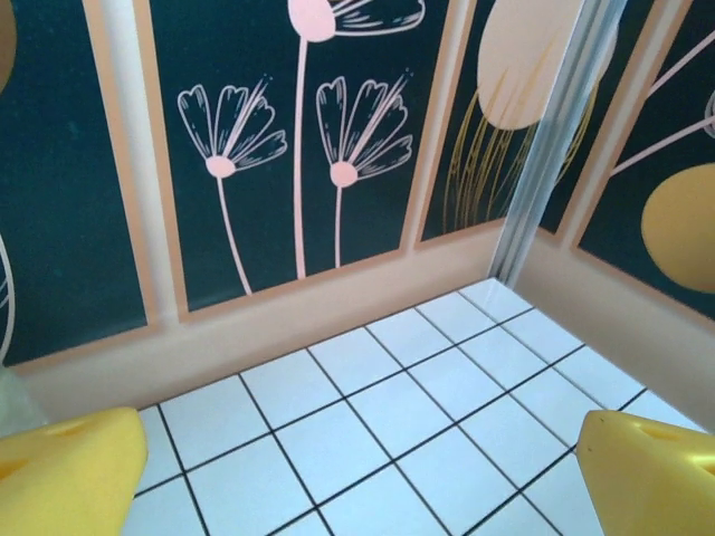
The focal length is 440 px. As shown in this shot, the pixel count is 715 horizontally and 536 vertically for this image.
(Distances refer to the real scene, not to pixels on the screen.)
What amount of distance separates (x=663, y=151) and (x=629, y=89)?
0.098 m

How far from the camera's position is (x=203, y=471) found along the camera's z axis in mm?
458

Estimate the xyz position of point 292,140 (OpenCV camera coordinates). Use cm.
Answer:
(-6.5, -13.3, 45.1)

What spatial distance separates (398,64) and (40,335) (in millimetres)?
446

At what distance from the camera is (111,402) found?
0.485 metres

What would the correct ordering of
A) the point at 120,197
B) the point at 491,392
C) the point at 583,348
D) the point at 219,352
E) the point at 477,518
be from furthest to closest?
the point at 583,348, the point at 491,392, the point at 219,352, the point at 477,518, the point at 120,197

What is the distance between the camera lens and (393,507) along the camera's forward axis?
45.1 centimetres

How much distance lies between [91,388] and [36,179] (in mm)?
233

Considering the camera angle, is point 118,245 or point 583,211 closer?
point 118,245

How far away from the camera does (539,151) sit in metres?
0.717

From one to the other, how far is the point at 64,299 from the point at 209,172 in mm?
175

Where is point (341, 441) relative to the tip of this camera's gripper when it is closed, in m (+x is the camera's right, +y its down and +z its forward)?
(-0.018, 0.162, 0.413)

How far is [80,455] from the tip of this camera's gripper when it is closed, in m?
0.052

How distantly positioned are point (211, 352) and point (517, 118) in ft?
1.778

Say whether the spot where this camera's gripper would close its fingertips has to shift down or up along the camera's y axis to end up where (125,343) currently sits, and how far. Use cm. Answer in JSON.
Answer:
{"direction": "down", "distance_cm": 4.2}

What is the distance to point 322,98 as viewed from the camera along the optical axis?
44.5 centimetres

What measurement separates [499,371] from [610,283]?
0.820 feet

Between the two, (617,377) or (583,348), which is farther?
(583,348)

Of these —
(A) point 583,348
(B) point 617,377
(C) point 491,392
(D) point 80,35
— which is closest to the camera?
(D) point 80,35

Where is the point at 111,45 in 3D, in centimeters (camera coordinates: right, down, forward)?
(-17.9, -16.5, 32.0)

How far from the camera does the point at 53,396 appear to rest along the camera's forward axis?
1.448 ft

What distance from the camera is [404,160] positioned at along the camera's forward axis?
0.561m

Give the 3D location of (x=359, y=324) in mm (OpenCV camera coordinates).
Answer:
(6, 83, 684)

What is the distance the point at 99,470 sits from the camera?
7.8cm

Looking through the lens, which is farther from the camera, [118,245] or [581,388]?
[581,388]

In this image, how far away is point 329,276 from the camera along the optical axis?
591 mm

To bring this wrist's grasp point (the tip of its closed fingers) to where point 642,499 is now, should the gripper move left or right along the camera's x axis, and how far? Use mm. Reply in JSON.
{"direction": "right", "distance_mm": 48}
